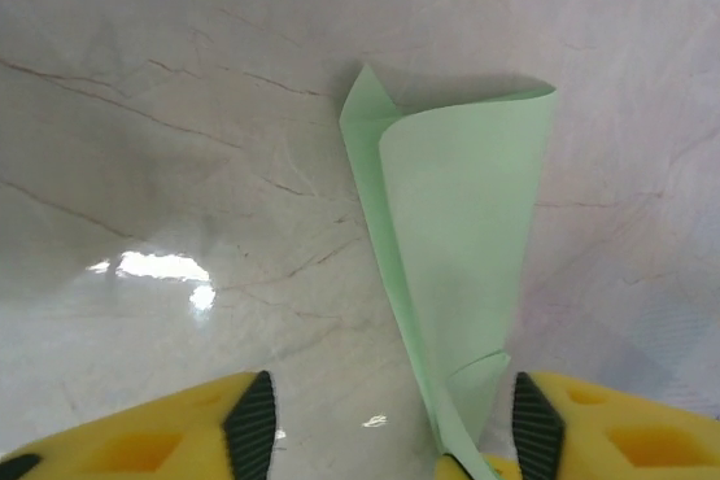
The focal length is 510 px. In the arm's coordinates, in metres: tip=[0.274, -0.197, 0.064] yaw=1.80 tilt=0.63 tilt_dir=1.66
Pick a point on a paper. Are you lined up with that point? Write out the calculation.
Paper: pixel (445, 177)
Going straight down, the gripper lands at: (275, 265)
Offset right in the picture ≈ 0.053 m
Offset up in the picture ≈ 0.009 m
Picture right, in the arm's axes = (cos(yaw), sin(yaw)) = (cos(1.80), sin(1.80)) = (-0.227, 0.974)
Picture up, in the arm's axes = (-sin(yaw), cos(yaw)) = (-0.974, -0.227)
Move = offset right · picture right + offset up · picture up = 0.053 · (-0.227, 0.974) + 0.009 · (-0.974, -0.227) = (-0.021, 0.050) m
Goal = tip + move = (0.274, -0.197) + (-0.021, 0.050) = (0.253, -0.147) m
Distance to move = √((-0.021)² + 0.050²) = 0.054 m
Lined up (within 0.02 m)? 0.054 ≥ 0.02, so no
